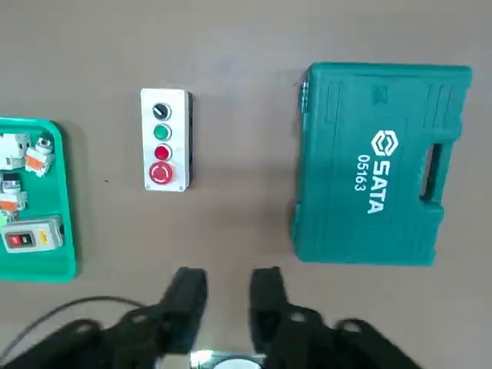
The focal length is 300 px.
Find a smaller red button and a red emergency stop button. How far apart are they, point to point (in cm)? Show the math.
Smaller red button: at (163, 151), depth ≈ 49.1 cm
Red emergency stop button: at (159, 171), depth ≈ 48.8 cm
Offset in the image plane ≈ 3.2 cm
Depth offset = 49.1 - 48.8 = 0.3 cm
Total distance = √(offset in the image plane² + depth offset²) = √(3.2² + 0.3²) = 3.2 cm
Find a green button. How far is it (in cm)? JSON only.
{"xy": [161, 131], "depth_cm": 48.3}
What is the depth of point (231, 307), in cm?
65.2
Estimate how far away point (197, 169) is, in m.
0.57
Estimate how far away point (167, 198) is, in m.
0.59
